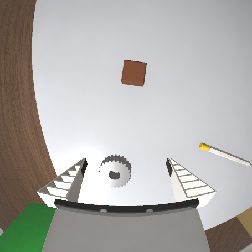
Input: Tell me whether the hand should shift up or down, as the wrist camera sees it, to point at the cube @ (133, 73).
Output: up
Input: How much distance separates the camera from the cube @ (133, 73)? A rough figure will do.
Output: 11 cm
